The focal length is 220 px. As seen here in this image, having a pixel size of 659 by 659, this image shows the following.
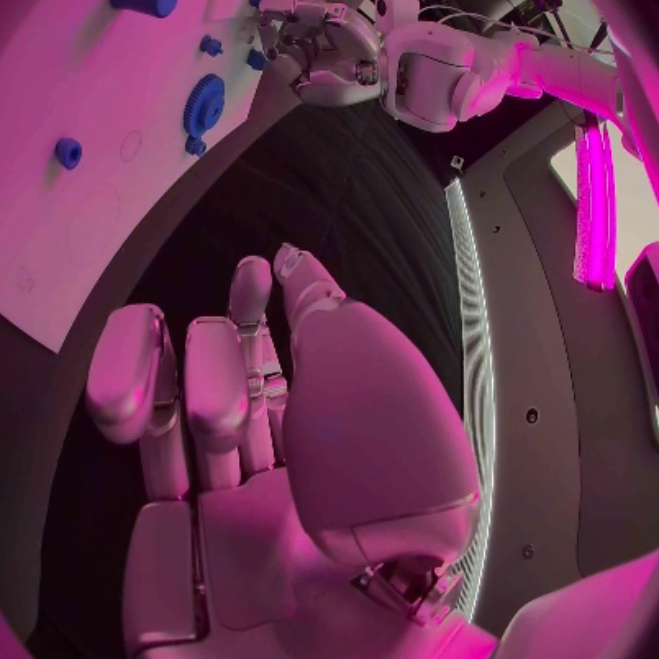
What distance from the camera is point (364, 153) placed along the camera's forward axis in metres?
1.33

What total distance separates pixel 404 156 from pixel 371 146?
2.321 feet

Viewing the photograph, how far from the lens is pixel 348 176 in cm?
109.3

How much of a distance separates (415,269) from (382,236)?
30.6 centimetres

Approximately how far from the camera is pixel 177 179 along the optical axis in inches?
9.12

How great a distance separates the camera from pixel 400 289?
112.6 cm

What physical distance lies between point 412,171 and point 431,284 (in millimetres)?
1146

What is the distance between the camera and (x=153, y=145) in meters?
0.14

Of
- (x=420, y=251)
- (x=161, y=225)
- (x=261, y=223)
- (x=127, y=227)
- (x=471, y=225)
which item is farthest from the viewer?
(x=471, y=225)

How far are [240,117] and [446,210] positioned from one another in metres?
2.81

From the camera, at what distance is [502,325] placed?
1382 mm

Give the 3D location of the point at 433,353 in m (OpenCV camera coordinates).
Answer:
(0.600, 0.106, 1.201)

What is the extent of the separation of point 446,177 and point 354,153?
2.13 meters

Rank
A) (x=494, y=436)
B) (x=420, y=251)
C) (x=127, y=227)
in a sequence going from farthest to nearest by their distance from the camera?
(x=420, y=251), (x=494, y=436), (x=127, y=227)

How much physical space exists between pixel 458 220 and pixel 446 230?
1.053 feet

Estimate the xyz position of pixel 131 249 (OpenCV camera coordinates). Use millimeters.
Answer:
(-249, -84, 204)

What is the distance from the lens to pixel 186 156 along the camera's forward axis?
20.9 centimetres

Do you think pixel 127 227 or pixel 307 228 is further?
pixel 307 228

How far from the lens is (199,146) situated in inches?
7.83

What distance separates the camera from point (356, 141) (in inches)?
51.67

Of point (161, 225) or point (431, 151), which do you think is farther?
point (431, 151)

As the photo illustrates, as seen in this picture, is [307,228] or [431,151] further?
[431,151]

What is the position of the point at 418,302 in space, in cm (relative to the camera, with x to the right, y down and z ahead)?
(51.3, -12.5, 121.8)
